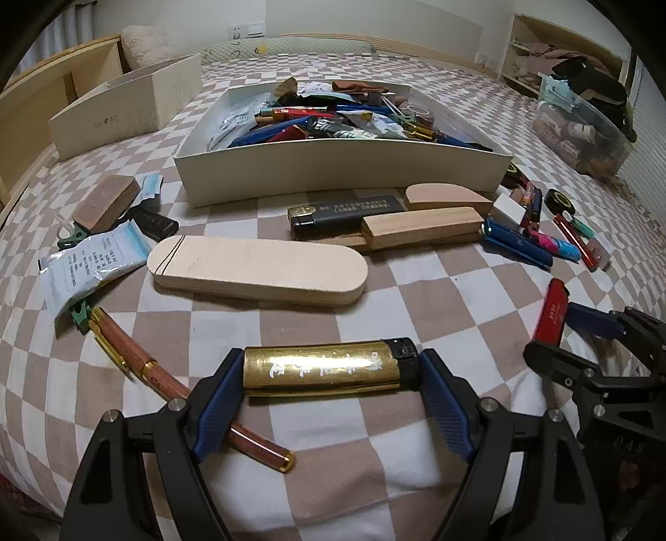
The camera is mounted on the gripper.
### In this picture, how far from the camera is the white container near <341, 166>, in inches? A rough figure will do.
7 in

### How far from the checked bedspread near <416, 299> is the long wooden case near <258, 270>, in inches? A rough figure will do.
3 in

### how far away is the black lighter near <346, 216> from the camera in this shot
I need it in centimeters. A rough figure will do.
15 cm

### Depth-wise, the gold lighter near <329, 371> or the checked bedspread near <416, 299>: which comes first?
the gold lighter

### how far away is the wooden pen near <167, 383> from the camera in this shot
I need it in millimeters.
92 mm

